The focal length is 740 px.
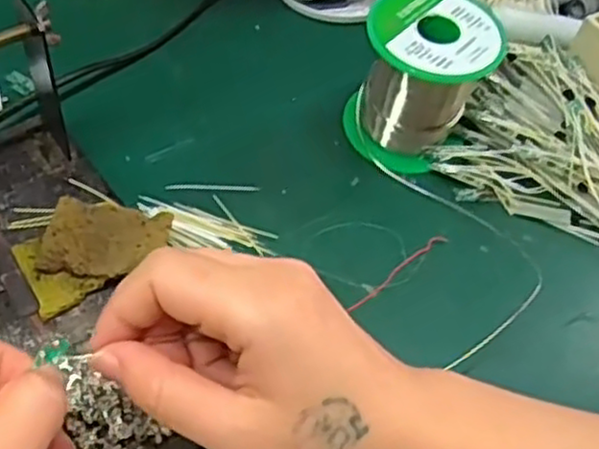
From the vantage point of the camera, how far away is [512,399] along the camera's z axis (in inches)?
10.80

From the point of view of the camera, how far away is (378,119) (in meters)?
0.414

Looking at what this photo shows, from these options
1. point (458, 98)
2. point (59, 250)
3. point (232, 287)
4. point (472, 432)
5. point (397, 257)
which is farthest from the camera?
point (458, 98)

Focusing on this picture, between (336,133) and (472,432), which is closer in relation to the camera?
(472,432)

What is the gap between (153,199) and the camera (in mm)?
382

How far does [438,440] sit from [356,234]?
0.488 feet

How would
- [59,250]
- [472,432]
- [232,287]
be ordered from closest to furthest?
[232,287], [472,432], [59,250]

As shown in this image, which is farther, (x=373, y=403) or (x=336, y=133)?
(x=336, y=133)

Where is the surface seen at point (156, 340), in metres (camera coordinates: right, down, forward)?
(-0.050, 0.041, 0.256)

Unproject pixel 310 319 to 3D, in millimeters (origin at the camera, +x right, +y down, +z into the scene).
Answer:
(3, 30, 236)

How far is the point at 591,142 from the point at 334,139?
0.141 m

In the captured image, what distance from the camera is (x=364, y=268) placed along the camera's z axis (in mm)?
370

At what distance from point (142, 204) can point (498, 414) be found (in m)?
0.207

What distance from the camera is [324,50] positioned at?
46.7 centimetres

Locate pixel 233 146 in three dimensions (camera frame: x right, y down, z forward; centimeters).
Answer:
(-3.7, -4.3, 41.3)

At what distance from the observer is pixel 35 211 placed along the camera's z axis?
0.356m

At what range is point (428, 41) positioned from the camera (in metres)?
0.376

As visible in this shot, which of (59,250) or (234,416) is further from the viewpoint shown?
(59,250)

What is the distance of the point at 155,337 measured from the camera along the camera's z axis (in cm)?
25.6

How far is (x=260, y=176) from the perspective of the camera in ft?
1.312

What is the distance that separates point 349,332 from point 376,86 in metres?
0.192

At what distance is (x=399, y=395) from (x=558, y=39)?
302 millimetres

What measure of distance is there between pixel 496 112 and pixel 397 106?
63 mm
